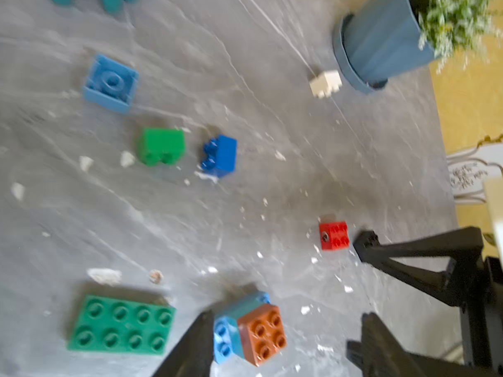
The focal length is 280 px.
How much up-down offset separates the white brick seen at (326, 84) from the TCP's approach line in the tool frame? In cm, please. About 1.5 cm up.
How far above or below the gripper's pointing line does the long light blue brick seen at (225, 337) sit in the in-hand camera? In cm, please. Jog 14.1 cm down.
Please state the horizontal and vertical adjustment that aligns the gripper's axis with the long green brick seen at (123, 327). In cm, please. The gripper should go 11.5 cm left and 9.4 cm down.
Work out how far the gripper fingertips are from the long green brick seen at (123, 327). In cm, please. Around 16.3 cm, I'd say.
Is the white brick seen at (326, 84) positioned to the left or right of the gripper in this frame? I'm going with right.
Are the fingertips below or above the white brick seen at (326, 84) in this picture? In the picture, the fingertips are below the white brick seen at (326, 84).
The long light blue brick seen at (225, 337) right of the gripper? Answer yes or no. no
